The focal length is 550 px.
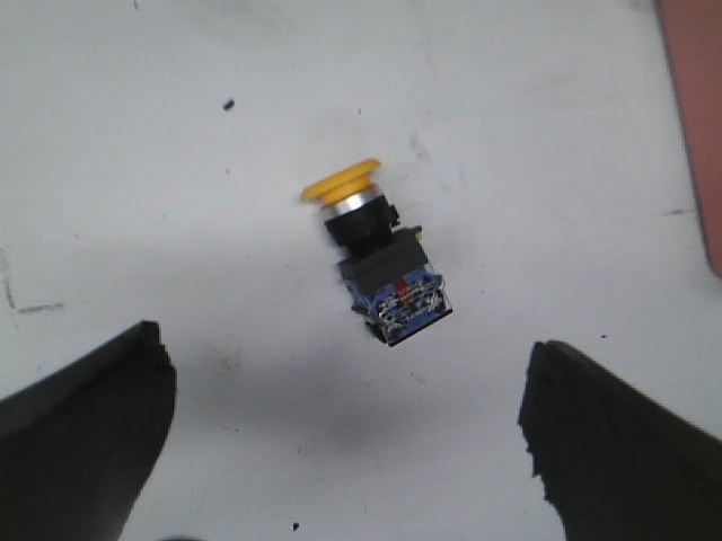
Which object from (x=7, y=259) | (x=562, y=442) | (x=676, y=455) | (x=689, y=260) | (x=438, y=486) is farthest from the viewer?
(x=689, y=260)

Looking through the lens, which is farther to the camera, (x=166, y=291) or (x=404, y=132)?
(x=404, y=132)

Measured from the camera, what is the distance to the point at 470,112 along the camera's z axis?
276 millimetres

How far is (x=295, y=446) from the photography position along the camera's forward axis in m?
0.24

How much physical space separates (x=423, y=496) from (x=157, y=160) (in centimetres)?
19.2

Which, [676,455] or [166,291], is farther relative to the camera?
[166,291]

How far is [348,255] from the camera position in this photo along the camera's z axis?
0.25m

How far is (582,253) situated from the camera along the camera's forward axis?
28.1cm

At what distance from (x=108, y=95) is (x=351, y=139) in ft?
0.35

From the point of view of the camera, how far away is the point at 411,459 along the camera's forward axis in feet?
0.84

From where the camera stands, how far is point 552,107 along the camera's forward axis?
285mm

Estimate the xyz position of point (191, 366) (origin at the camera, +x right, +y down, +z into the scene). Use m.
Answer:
(-0.073, 0.052, 0.239)

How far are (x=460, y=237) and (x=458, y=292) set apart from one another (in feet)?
0.09

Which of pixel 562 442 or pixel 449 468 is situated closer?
pixel 562 442

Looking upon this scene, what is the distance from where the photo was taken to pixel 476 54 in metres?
0.28

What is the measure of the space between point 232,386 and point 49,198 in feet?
0.36

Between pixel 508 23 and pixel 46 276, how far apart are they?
0.25m

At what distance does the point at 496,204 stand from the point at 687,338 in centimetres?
12.4

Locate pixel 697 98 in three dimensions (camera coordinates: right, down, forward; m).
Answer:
(0.173, -0.076, 0.287)

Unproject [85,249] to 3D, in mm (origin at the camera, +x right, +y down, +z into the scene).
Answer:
(-116, 2, 234)

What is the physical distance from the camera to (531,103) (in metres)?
0.28

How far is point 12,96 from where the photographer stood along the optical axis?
0.23 metres

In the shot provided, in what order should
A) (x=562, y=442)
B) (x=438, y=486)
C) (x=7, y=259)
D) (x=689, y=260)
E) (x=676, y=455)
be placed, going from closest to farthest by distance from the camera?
1. (x=676, y=455)
2. (x=562, y=442)
3. (x=7, y=259)
4. (x=438, y=486)
5. (x=689, y=260)
